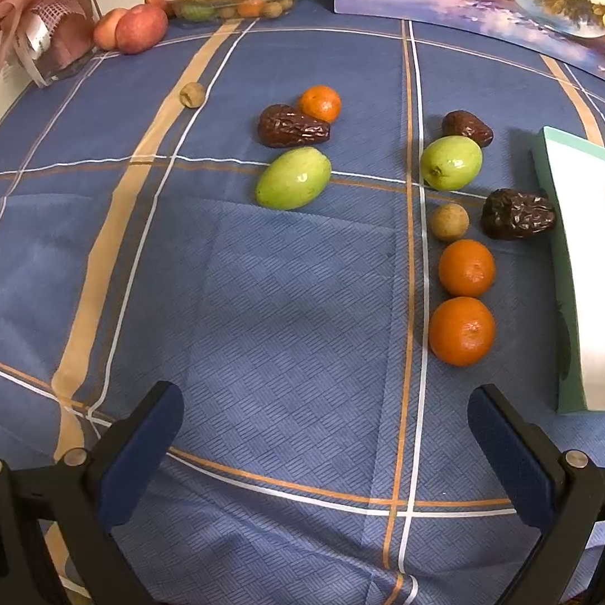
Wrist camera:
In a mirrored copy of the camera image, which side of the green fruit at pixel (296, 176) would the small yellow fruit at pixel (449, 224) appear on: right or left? left
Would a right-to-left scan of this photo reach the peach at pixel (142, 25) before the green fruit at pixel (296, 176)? no
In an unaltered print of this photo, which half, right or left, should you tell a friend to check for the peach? left
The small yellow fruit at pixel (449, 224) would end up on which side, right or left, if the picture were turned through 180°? left
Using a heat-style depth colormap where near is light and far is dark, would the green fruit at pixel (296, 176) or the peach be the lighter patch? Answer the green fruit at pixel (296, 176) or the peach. the green fruit
